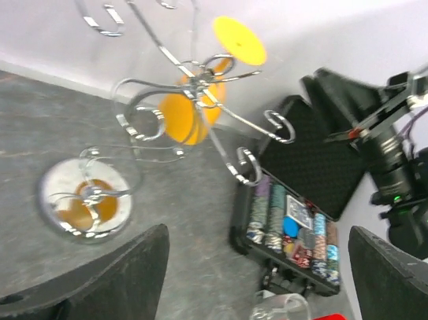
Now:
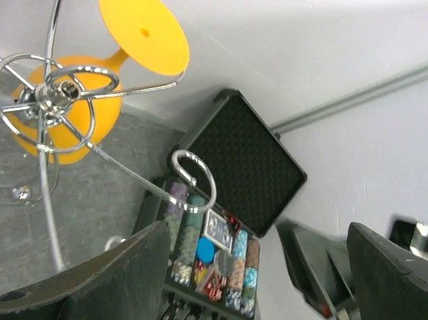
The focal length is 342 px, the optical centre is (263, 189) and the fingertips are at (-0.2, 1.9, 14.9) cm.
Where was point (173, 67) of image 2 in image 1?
[257, 60]
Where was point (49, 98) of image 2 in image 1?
[201, 78]
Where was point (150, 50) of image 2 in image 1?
[243, 53]
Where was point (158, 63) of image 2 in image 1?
[249, 59]
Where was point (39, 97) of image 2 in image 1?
[195, 79]
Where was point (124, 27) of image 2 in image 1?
[227, 41]
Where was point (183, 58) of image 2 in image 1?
[262, 56]
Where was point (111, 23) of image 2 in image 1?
[221, 39]
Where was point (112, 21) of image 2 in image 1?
[221, 39]
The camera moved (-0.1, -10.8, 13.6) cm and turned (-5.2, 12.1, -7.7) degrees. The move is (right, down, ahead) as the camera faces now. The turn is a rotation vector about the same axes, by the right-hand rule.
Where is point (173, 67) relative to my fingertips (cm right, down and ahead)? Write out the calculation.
In image 1: (257, 60)
Lens distortion: small
Corrected for the turn = (257, 60) rotated by (5.2, -12.1, 7.7) degrees = (203, 15)
Disparity in y = 15 − 67 = -52 px
Pixels from centre = 15 − 189 = -174 px
Depth = (focal length × move down − pixels from centre × move ahead) ÷ disparity = (342 × (-10.8) − (-174) × 13.6) ÷ (-52) = (-3693.6 − (-2366.4)) ÷ (-52) = -1327.2 ÷ (-52) = 25.5 cm
Right of the camera = (x − centre x) × depth ÷ focal length = (173 − 263) × 25.5 ÷ 342 = -6.7 cm
Down from the camera = (y − centre y) × depth ÷ focal length = (67 − 189) × 25.5 ÷ 342 = -9.1 cm
Offset = (right, down, depth) − fingertips = (-6.7, -9.1, 25.5) − (-0.2, 1.9, 14.9) = (-6.5, -11.0, 10.6) cm
Between the fingers? no
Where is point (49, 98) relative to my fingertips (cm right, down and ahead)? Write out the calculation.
In image 1: (201, 78)
Lens distortion: small
Corrected for the turn = (201, 78) rotated by (5.2, -12.1, 7.7) degrees = (138, 21)
Disparity in x = 138 − 49 = 89 px
Pixels from centre = 138 − 263 = -125 px
Depth = (focal length × move right − pixels from centre × move ahead) ÷ disparity = (342 × (-0.1) − (-125) × 13.6) ÷ 89 = (-34.2 − (-1700)) ÷ 89 = 1665.8 ÷ 89 = 18.7 cm
Right of the camera ≈ -11.9 cm
Down from the camera ≈ -5.1 cm
Offset = (right, down, depth) − fingertips = (-11.9, -5.1, 18.7) − (-0.2, 1.9, 14.9) = (-11.7, -7.0, 3.8) cm
Between the fingers? no
